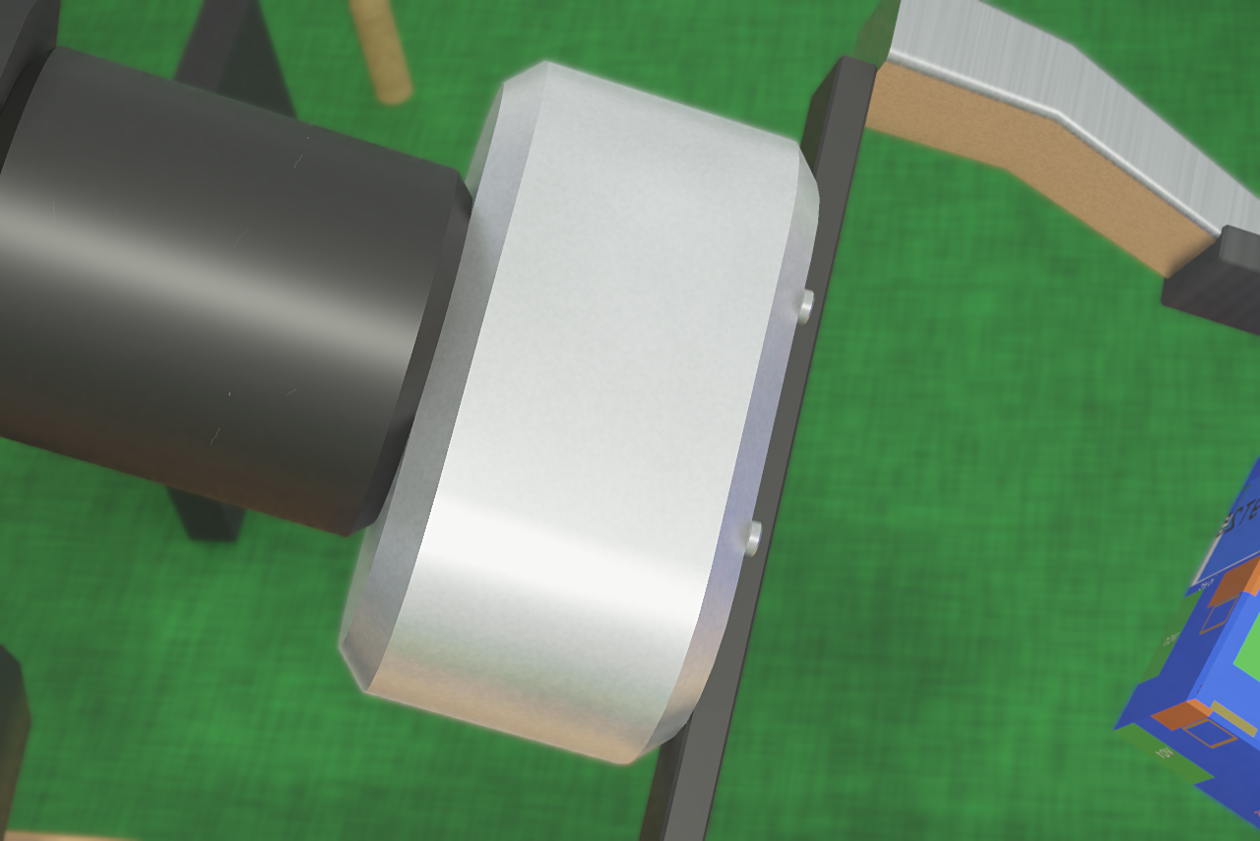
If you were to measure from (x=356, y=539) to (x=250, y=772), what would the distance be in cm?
18.2

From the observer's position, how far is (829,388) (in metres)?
1.68

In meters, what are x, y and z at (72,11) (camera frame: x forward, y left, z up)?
(2.050, 0.452, 0.331)

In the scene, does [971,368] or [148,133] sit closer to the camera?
[148,133]

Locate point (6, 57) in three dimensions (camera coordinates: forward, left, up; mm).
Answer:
(316, 78, 45)

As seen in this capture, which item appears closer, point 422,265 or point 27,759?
point 422,265

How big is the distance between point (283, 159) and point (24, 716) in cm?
19.6

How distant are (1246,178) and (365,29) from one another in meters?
0.64

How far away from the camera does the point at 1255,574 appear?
356 millimetres

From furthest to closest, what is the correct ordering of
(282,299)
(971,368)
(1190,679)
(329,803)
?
1. (971,368)
2. (329,803)
3. (1190,679)
4. (282,299)

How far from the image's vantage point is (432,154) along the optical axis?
6.172ft

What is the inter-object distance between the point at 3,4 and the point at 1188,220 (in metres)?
0.17

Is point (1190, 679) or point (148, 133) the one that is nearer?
point (148, 133)

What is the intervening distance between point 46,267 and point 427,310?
48 millimetres

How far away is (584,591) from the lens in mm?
323

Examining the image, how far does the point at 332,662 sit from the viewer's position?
1594mm

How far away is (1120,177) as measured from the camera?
0.38 metres

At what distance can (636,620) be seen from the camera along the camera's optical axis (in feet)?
1.06

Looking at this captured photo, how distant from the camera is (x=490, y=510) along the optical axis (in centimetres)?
32.2

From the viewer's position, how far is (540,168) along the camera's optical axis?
337 mm

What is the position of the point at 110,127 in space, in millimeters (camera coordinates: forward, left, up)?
(324, 66, 37)

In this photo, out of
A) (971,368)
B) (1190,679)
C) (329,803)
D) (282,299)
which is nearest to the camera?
(282,299)

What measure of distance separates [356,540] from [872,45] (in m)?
1.30
